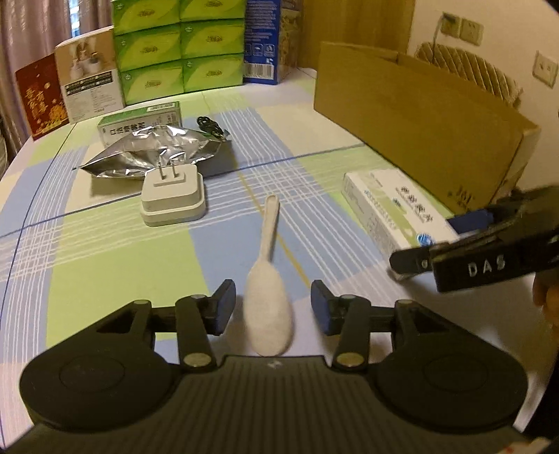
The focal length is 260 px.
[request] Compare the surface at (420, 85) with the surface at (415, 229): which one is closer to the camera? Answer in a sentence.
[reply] Comparing the surface at (420, 85) and the surface at (415, 229), the smaller distance from the camera belongs to the surface at (415, 229).
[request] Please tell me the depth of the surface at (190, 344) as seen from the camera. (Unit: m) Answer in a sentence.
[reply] The distance between the lens and the surface at (190, 344) is 0.068 meters.
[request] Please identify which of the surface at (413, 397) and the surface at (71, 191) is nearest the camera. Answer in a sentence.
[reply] Of the surface at (413, 397) and the surface at (71, 191), the camera is closer to the surface at (413, 397).
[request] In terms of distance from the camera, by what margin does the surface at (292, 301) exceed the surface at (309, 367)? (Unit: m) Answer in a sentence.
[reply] Seen from the camera, the surface at (292, 301) lies further off than the surface at (309, 367) by about 0.123 meters.
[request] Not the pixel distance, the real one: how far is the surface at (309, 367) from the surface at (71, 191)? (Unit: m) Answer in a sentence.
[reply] The distance of the surface at (309, 367) from the surface at (71, 191) is about 0.345 meters.
